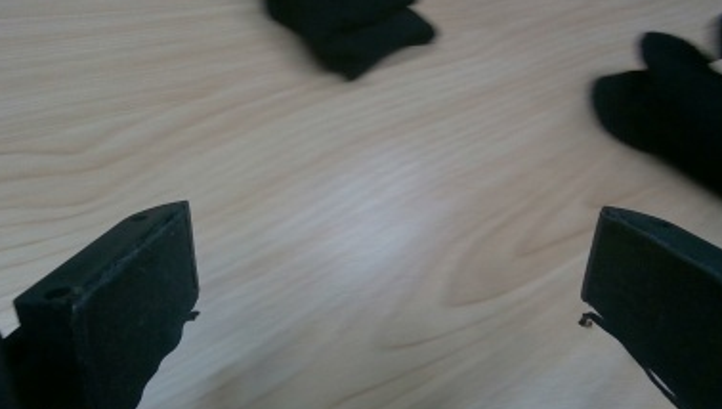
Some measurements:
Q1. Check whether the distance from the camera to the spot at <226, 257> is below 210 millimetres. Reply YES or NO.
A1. YES

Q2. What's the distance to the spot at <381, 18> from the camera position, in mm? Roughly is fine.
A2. 228 millimetres

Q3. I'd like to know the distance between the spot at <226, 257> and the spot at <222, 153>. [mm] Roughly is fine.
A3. 48 millimetres

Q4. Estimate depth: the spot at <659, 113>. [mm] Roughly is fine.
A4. 214 millimetres

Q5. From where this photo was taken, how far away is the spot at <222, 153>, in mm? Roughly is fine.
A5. 163 millimetres

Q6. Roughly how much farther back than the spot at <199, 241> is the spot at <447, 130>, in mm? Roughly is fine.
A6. 62 millimetres

